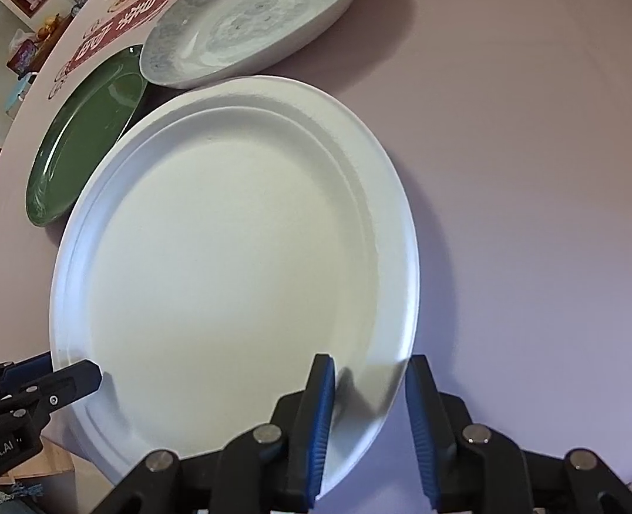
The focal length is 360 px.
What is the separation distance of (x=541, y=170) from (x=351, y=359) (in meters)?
0.113

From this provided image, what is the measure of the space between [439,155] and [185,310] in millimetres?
137

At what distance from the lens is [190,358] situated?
0.155 meters

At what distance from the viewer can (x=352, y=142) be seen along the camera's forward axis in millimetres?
138

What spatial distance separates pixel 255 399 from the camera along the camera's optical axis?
0.138 metres

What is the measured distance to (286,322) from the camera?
0.468ft

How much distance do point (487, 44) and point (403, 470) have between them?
0.703 ft

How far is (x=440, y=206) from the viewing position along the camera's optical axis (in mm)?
141

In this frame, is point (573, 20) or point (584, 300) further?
point (573, 20)

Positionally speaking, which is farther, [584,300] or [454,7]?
[454,7]

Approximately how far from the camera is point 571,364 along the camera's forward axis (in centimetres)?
10.5

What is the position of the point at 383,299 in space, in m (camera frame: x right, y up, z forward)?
(0.022, -0.014, 0.118)

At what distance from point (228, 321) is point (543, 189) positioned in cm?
14.7

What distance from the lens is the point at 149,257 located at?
18.1 cm

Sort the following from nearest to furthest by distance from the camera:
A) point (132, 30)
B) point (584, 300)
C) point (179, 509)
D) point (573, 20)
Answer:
point (179, 509), point (584, 300), point (573, 20), point (132, 30)

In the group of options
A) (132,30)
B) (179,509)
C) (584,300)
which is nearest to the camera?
(179,509)

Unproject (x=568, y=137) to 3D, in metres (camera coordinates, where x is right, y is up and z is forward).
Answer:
(0.114, 0.057, 0.129)

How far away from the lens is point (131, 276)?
7.20 inches

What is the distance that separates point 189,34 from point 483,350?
0.304 meters

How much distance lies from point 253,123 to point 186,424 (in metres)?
0.147

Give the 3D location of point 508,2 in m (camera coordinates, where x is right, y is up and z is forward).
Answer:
(0.116, 0.167, 0.163)

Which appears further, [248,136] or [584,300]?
[248,136]

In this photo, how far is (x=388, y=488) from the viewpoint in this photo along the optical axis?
0.117 meters
